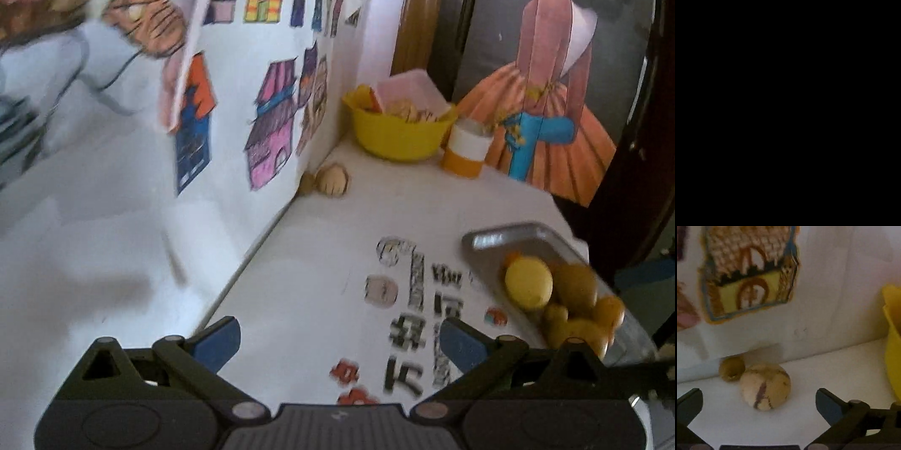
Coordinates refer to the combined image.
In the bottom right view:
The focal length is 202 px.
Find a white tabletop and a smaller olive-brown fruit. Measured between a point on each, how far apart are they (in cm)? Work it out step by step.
White tabletop: pixel (838, 370), depth ≈ 23.5 cm
Smaller olive-brown fruit: pixel (732, 368), depth ≈ 21.2 cm
Offset in the image plane ≈ 12.7 cm
Depth offset = 23.5 − 21.2 = 2.3 cm
Straight-line distance = √(offset in the image plane² + depth offset²) = √(12.7² + 2.3²) = 12.9 cm
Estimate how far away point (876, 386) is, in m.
0.213
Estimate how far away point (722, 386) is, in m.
0.219
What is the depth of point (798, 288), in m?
0.175
